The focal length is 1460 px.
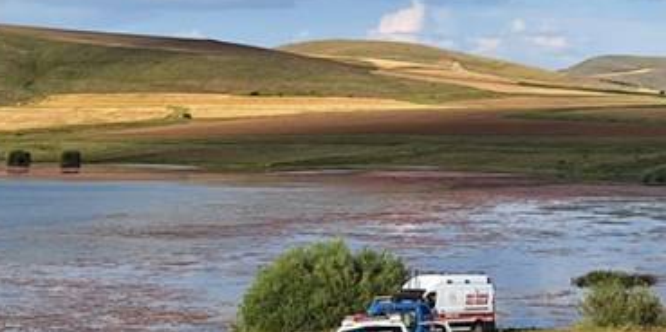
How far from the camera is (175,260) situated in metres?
60.9

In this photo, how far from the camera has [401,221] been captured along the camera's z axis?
3062 inches

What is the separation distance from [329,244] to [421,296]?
592cm

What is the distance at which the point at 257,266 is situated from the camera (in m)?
58.9

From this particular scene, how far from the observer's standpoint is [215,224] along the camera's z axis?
76.3 metres

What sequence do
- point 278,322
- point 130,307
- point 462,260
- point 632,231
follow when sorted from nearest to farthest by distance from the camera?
point 278,322 → point 130,307 → point 462,260 → point 632,231

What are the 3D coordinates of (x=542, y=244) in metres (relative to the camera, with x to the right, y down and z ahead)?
(9.59, 3.59, 67.39)

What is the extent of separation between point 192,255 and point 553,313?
2044 centimetres

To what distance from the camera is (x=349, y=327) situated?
25.3m

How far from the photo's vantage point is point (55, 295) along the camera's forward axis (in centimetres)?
5046

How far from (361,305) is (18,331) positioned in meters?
10.2

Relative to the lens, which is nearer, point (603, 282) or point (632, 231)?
point (603, 282)

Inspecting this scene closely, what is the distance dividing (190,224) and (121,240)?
8.21 metres

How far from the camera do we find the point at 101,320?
1769 inches

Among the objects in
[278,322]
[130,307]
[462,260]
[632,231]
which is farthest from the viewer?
[632,231]

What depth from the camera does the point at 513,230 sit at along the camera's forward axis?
73622mm

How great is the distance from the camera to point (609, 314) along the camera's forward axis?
41684 mm

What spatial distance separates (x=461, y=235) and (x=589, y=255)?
864cm

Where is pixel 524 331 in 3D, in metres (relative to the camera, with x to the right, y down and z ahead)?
(5.36, 4.63, 41.31)

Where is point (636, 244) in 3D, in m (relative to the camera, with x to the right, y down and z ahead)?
(13.99, 3.62, 68.02)

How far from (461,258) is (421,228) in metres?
13.2

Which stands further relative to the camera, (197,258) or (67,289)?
(197,258)

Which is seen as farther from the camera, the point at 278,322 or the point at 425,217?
the point at 425,217
